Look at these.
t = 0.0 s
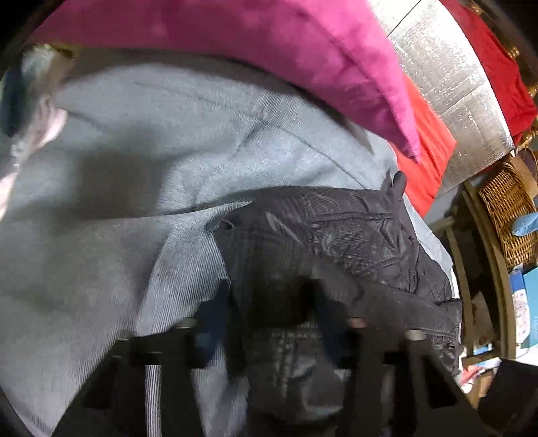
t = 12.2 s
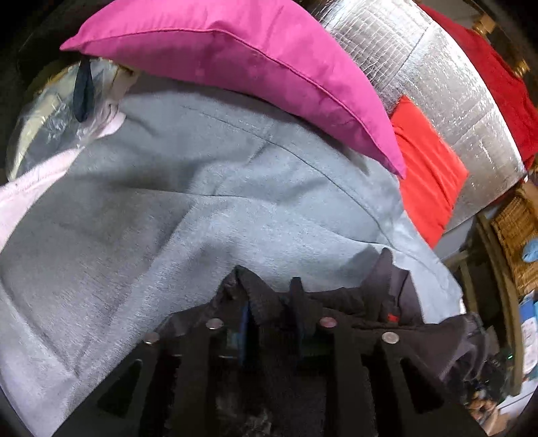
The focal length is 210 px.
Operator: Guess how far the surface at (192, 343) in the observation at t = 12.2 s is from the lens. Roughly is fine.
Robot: 64 mm
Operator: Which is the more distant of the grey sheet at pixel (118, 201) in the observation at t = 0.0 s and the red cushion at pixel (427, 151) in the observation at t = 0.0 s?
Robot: the red cushion
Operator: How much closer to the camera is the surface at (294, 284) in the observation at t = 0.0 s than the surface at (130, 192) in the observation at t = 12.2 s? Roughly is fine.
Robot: 53 mm
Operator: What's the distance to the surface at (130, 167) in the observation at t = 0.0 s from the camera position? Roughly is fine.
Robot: 131 mm
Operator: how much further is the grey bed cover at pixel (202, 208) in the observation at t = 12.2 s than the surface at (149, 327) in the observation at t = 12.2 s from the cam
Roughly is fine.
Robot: 72 mm
